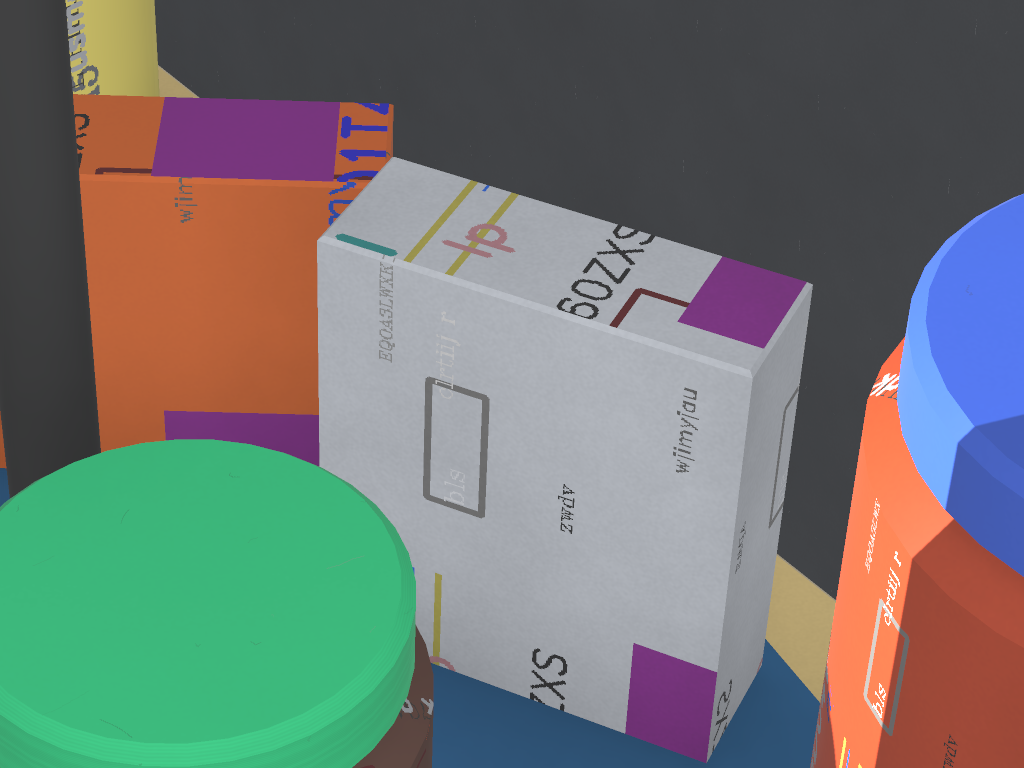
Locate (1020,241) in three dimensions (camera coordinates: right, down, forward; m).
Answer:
(0.067, -0.019, 0.358)

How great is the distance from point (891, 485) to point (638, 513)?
4.07 inches

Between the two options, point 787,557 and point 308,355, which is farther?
point 787,557

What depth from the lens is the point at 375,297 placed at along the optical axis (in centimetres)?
44.4

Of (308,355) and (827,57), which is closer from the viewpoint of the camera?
(308,355)

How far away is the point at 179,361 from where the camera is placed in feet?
1.673

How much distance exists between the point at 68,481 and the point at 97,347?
0.136 metres

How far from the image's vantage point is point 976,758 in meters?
0.343

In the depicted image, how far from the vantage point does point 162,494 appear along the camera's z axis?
37.3 centimetres

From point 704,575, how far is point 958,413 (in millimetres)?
122

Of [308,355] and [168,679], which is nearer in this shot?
[168,679]

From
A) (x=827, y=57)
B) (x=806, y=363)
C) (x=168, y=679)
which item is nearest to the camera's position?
(x=168, y=679)

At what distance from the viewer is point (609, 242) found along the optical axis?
1.455 feet

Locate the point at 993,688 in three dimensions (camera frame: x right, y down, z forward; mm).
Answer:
(59, 37, 335)

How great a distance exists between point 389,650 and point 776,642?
0.526 ft

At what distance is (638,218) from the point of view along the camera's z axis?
1.041m

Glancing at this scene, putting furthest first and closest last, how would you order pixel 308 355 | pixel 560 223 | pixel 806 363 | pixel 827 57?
pixel 806 363, pixel 827 57, pixel 308 355, pixel 560 223

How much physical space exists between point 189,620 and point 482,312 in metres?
0.098

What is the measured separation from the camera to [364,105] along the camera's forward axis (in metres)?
0.504

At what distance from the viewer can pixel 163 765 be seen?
33.8cm

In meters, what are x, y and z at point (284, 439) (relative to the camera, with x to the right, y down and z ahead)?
(-0.044, 0.011, 0.522)

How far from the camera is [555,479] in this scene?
1.477ft

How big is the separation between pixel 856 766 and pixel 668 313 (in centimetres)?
9.0
